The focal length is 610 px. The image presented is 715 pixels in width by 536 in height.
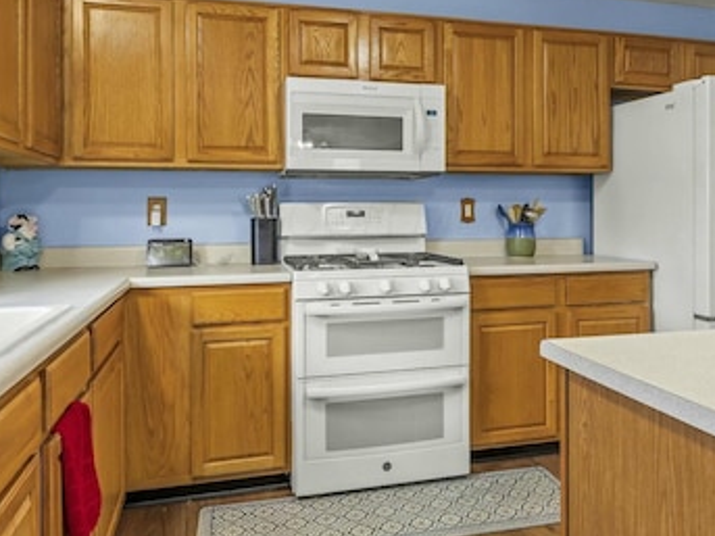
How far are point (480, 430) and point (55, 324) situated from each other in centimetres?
193

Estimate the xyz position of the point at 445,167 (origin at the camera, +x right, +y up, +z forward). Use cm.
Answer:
(42, 49, 288)

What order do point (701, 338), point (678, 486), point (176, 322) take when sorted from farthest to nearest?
point (176, 322) → point (701, 338) → point (678, 486)

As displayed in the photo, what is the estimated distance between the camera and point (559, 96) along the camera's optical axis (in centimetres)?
302

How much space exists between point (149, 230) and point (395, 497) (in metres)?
1.64

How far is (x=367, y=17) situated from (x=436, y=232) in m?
1.16

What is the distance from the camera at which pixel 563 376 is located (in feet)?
4.27

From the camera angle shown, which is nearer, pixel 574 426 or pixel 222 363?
pixel 574 426

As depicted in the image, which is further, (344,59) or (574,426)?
(344,59)

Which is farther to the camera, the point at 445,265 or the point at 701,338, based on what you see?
the point at 445,265

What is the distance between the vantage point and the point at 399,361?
101 inches

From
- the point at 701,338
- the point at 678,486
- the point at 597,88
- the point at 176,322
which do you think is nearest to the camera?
the point at 678,486

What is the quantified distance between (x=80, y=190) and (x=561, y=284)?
7.47 feet

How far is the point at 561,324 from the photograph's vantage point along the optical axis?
2.85 meters

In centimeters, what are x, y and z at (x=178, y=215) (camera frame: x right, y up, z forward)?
(-86, 26, 297)

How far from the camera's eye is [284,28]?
2665mm

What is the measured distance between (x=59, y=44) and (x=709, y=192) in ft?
9.18

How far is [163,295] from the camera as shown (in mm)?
2433

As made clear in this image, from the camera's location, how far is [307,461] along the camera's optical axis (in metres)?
2.52

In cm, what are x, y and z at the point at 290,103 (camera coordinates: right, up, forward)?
(-29, 73, 264)

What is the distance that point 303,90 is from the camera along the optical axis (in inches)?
104

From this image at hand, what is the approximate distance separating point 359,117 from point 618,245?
1.56 m

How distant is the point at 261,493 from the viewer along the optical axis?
103 inches
